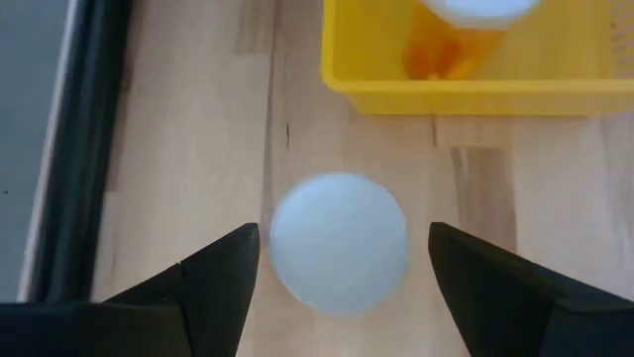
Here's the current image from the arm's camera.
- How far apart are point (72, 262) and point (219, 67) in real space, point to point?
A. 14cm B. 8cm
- A.
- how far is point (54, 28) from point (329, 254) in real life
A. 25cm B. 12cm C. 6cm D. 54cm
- A.
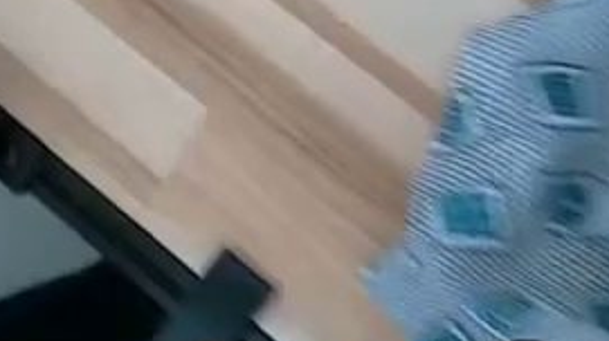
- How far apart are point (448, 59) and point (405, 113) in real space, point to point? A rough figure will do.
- 2cm
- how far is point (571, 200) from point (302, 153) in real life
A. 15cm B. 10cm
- B.
